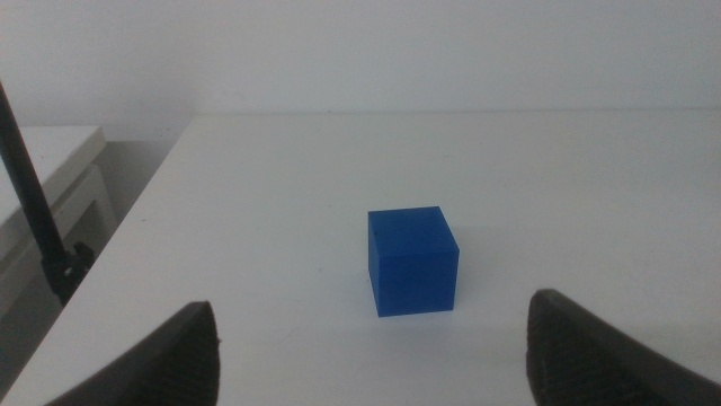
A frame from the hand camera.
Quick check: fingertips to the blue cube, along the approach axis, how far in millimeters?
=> 176 millimeters.
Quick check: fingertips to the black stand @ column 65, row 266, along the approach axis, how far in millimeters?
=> 316 millimeters.
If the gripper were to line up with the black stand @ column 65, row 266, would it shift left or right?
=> Left.
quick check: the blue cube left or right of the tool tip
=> Right.
